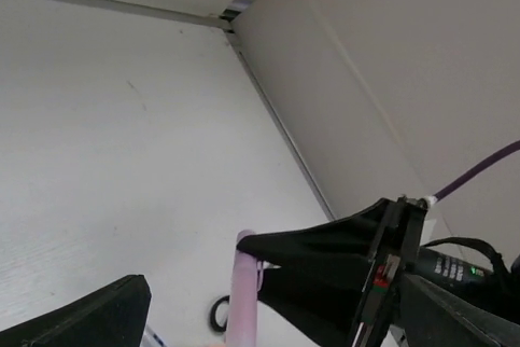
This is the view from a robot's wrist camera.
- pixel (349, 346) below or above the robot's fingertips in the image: below
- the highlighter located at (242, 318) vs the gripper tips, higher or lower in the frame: lower
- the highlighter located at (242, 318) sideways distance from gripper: left: 1.8 centimeters
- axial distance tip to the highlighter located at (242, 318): 2.1 centimeters
